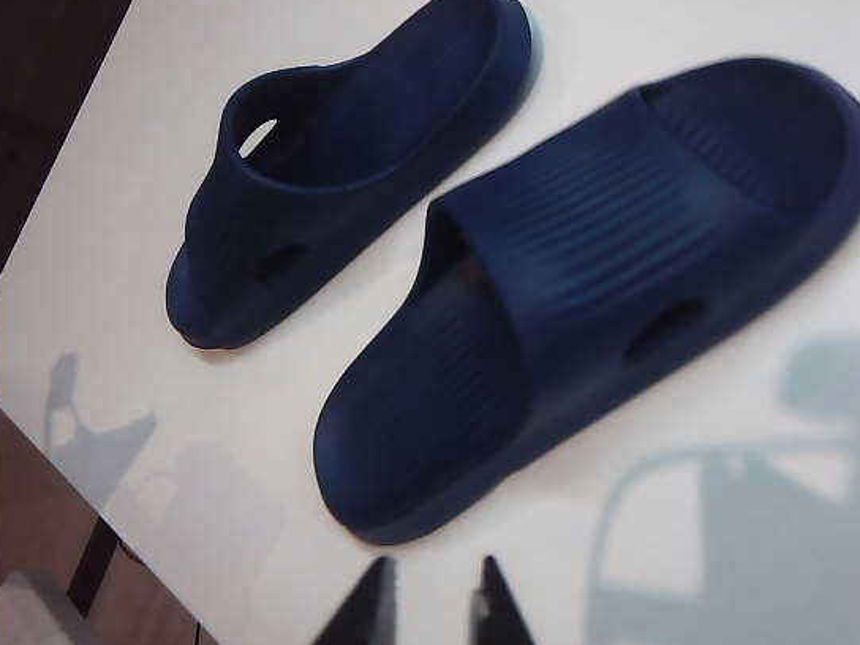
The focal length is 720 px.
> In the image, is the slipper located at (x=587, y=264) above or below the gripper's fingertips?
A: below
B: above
B
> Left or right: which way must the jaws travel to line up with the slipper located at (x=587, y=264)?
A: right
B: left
A
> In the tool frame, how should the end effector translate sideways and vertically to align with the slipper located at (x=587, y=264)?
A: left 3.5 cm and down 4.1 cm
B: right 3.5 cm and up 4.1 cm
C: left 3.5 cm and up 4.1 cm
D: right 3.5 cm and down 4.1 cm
D
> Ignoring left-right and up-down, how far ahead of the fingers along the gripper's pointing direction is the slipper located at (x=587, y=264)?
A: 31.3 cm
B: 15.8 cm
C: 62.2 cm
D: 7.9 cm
B
